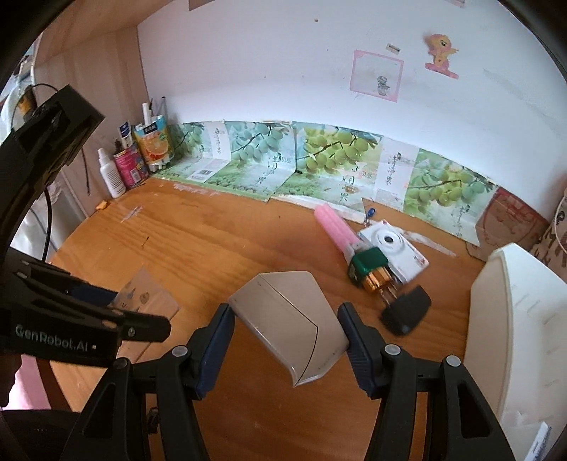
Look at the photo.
Q: What's the straight distance from point (x=449, y=192) over to point (x=265, y=112)? Report lengths in cm. Digits only.
A: 35.1
Q: Estimate depth: point (x=406, y=311). Report lengths in cm. Digits only.
A: 18.8
Q: Point (x=460, y=306) is how far from the camera? Report lengths in cm. Digits only.
A: 20.8
